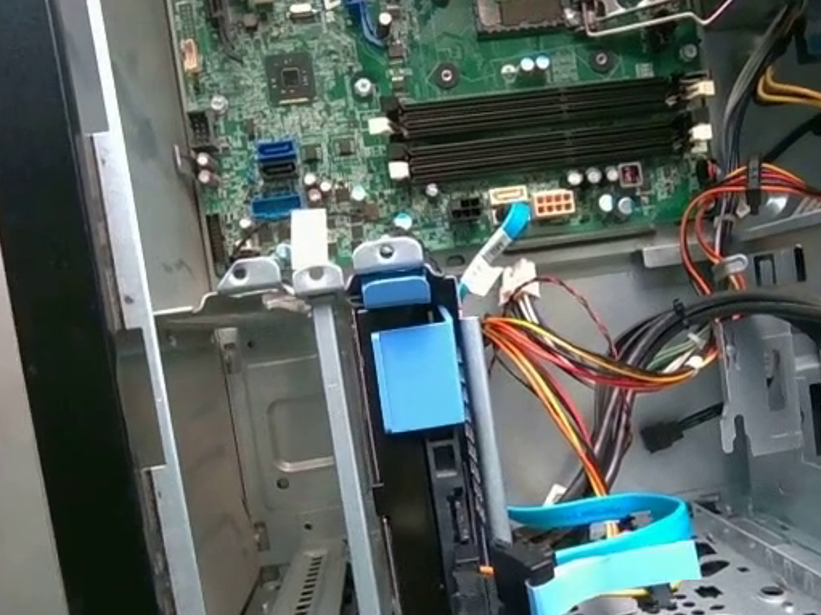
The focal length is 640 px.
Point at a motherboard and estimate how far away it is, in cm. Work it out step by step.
Pixel: (405, 98)
Edge pixels: (188, 114), (694, 114)
Apparent size = 694 - 188 = 506 px
Real size ≈ 22.8 cm
Distance from the camera = focal length × real size / apparent size = 640 × 22.8 / 506 = 28.8 cm
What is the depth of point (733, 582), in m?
0.25
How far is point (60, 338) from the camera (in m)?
0.14
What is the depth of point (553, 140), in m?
0.30
